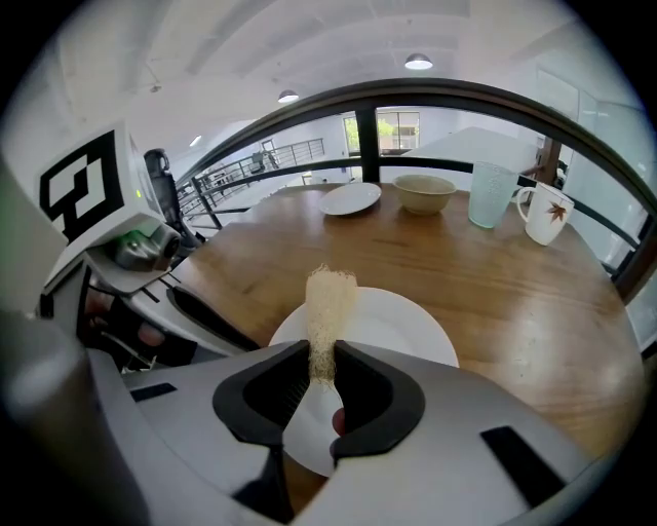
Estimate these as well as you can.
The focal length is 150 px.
Roughly how far is the surface at (397, 297) from the plate at (401, 317) in the actual scene (millimeters)? Answer in a sentence.
Answer:
The distance separating the surface at (397, 297) and the plate at (401, 317) is roughly 20 mm.
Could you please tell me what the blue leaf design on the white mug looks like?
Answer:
The leaf is actually reddish-brown, not blue.
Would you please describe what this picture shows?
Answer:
A black-jawed gripper holds a rough, tan, fibrous object over a white plate on a brown table, with another plate, a bowl, a light blue-green cup and a white mug near a dark railing.
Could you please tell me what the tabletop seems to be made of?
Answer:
The tabletop seems to be made of wood.
